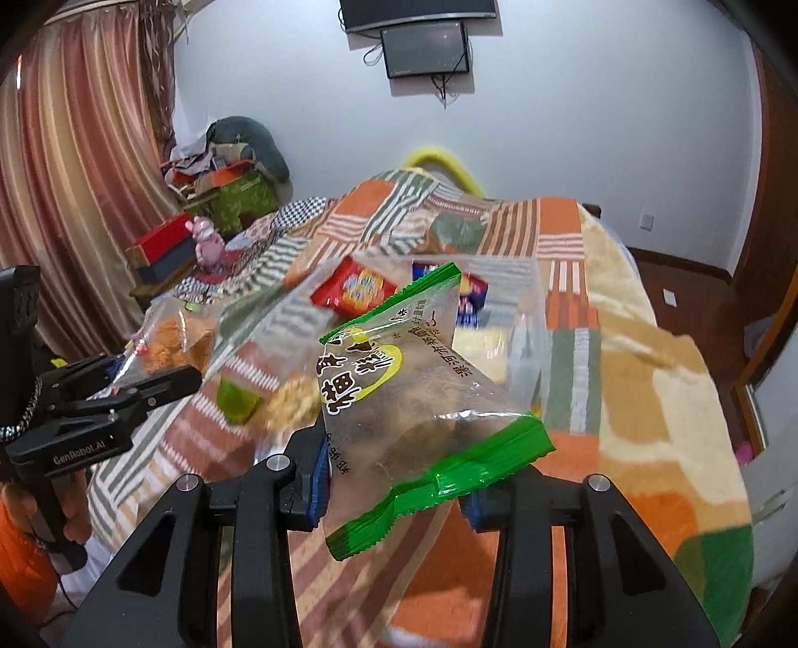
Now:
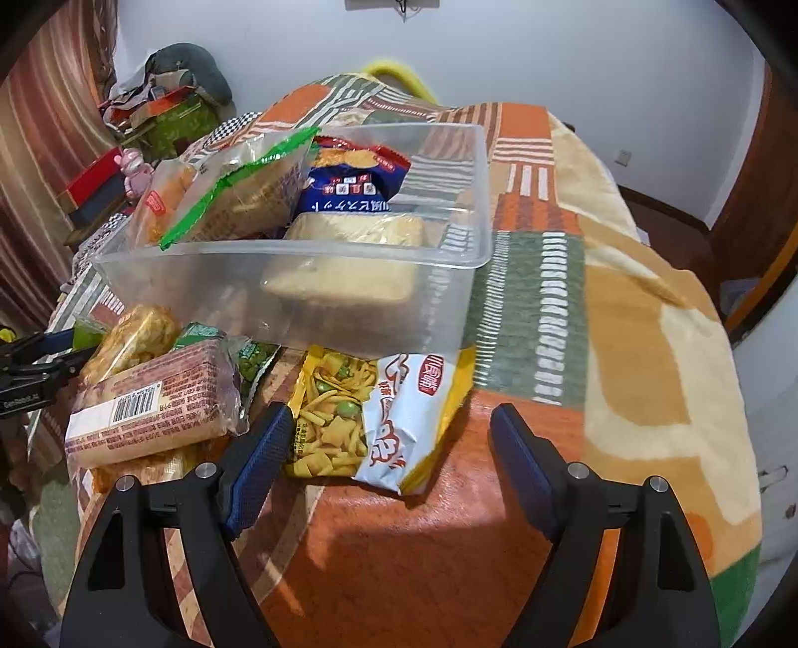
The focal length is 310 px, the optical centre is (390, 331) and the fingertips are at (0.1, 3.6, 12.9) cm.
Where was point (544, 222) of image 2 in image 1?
[576, 319]
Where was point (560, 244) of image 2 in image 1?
[585, 336]
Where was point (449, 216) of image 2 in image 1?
[513, 320]
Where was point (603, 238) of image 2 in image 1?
[615, 327]
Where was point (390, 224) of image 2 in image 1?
[486, 338]
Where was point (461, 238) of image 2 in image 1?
[523, 338]
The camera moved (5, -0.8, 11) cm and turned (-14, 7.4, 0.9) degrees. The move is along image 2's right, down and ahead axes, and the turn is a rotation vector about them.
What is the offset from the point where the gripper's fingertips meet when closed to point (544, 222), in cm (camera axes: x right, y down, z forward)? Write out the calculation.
Same point in image 1: (576, 319)
Lens distortion: too large to triangulate
Depth: about 19.9 cm
Right of the camera: about 11.5 cm
Down from the camera: about -8.1 cm
Offset = (right, down, depth) - fingertips = (11.5, -8.1, 19.9) - (0.1, 3.6, 12.9) = (11.4, -11.7, 7.0) cm
If I closed now, would that point be between the fingertips? no
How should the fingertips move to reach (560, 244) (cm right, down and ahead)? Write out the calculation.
Same point in image 1: (585, 336)
Lens distortion: too large to triangulate
Depth: about 18.1 cm
Right of the camera: about 11.5 cm
Down from the camera: about -5.9 cm
Offset = (right, down, depth) - fingertips = (11.5, -5.9, 18.1) - (0.1, 3.6, 12.9) = (11.4, -9.5, 5.2) cm
If I closed now, would that point be between the fingertips? no
